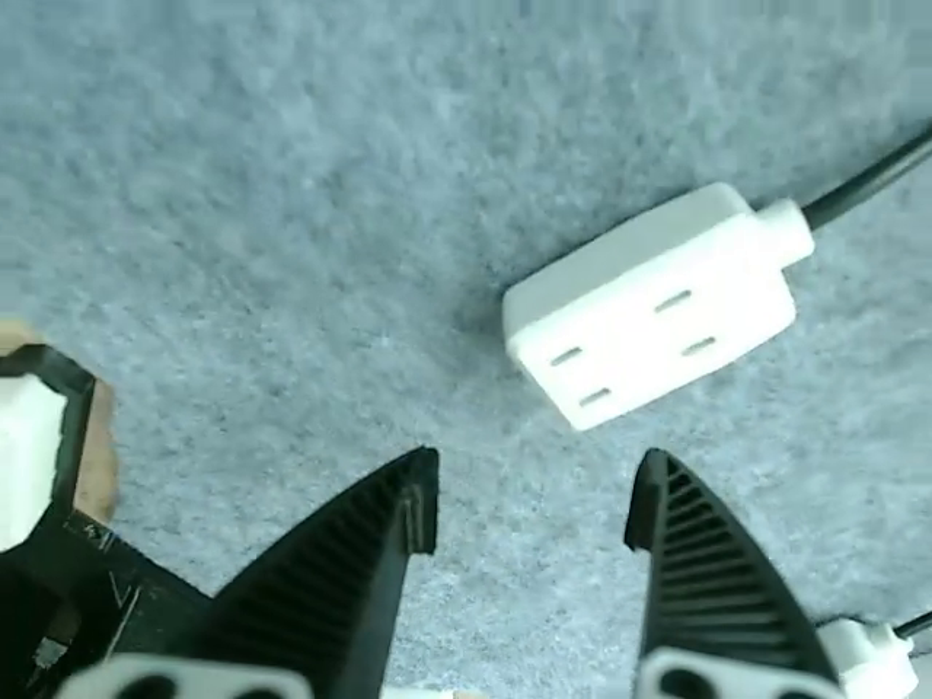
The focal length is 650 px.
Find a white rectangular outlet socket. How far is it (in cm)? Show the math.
Pixel: (656, 306)
Endpoints: (523, 369), (809, 227)
Size in pixels = sqrt((809 - 523)^2 + (369 - 227)^2) = 319 px
Actual size: about 5.9 cm
Depth = focal length * actual size / size in pixels = 650 * 5.9 / 319 = 12.0 cm
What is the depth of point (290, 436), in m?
0.172
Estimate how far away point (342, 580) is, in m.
0.092
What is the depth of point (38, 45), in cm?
11.3
